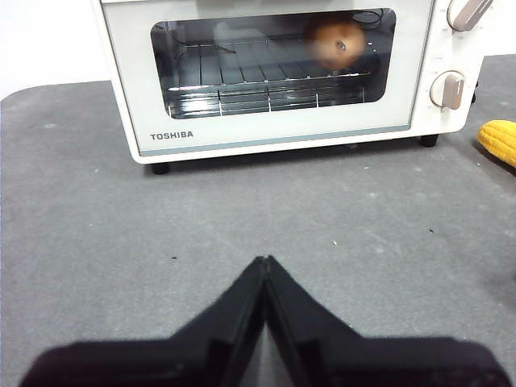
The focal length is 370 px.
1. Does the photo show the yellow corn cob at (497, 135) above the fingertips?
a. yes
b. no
a
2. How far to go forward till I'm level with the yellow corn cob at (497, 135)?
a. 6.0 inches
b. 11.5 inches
b
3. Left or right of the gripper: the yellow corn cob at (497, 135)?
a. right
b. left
a
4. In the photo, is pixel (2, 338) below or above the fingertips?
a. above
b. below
b
